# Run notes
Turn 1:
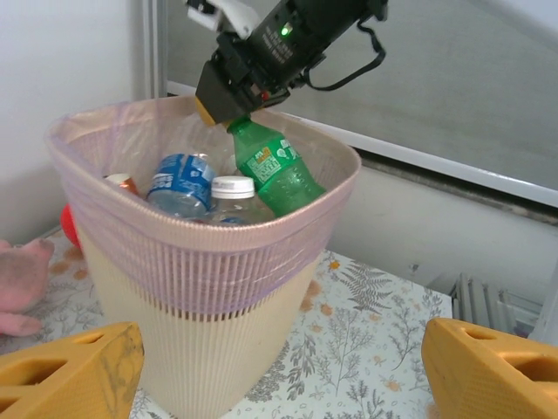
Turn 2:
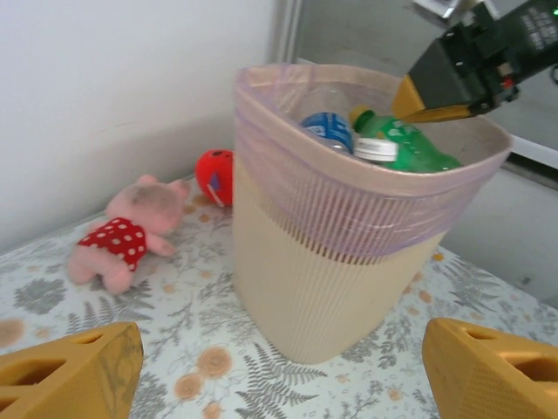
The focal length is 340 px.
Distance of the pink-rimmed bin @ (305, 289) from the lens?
~340 millimetres
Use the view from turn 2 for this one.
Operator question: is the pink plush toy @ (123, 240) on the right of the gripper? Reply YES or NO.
NO
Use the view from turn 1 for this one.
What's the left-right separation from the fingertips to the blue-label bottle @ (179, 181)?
98 millimetres to the left
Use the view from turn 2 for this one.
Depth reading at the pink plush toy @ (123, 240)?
~467 millimetres
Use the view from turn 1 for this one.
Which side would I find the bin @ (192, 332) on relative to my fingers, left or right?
Left
